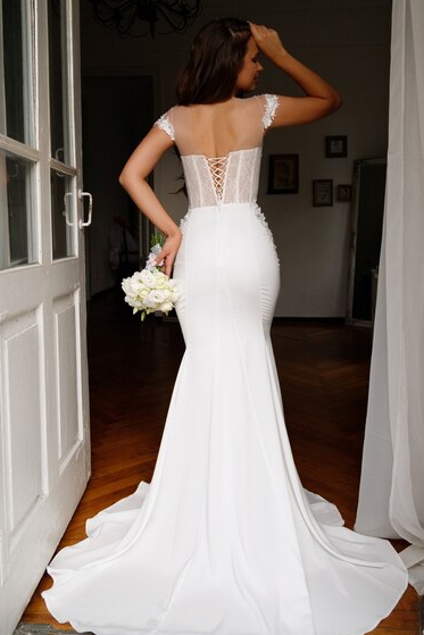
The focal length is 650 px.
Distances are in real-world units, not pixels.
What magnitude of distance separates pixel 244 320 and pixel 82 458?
39.3 inches

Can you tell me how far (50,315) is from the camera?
2.12m

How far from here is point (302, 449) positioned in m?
3.21

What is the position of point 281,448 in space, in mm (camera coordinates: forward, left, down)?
(2035, -218, 410)

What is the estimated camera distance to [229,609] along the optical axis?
1776mm

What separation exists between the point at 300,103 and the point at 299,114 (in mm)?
31

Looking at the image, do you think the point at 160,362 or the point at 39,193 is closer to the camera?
the point at 39,193

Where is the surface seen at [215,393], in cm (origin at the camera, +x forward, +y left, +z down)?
(205, -1, 24)

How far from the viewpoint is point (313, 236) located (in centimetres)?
742

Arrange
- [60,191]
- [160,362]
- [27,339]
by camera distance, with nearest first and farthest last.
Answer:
[27,339]
[60,191]
[160,362]

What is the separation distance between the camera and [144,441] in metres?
3.35

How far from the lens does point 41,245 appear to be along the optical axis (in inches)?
79.8

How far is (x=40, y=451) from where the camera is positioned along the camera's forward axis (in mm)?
2015

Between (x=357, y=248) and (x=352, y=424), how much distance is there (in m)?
3.97

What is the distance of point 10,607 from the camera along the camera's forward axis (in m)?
1.68

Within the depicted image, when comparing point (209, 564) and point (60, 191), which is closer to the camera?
point (209, 564)

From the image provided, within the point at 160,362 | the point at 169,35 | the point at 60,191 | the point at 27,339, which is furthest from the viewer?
the point at 169,35

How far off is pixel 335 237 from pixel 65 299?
5453mm

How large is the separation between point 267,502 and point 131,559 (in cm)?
46

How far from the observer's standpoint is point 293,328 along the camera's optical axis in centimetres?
706

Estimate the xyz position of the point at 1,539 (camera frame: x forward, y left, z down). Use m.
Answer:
(1.61, 0.52, 0.55)

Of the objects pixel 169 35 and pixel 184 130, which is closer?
pixel 184 130

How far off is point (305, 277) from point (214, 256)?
5570 mm
